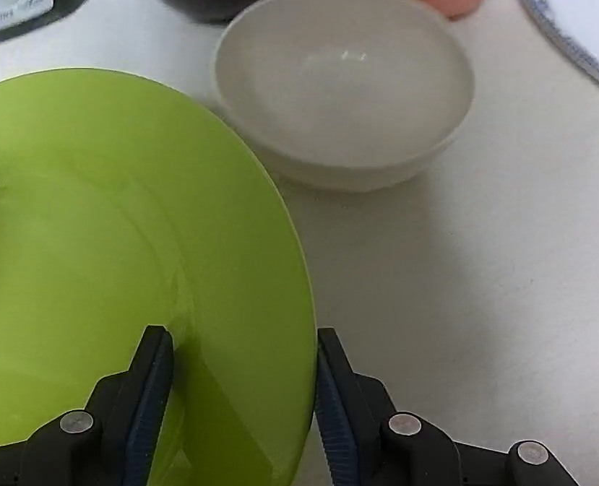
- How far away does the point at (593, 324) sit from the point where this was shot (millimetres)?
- That's 192 mm.
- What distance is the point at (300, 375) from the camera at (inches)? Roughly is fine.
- About 4 in.
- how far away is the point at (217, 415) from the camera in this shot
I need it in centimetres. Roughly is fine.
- Roughly 11 cm.
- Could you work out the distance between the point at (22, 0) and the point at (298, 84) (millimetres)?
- Straight line: 250 mm.
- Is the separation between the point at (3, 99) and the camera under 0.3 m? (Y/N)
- Y
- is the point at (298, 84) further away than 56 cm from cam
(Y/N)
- N
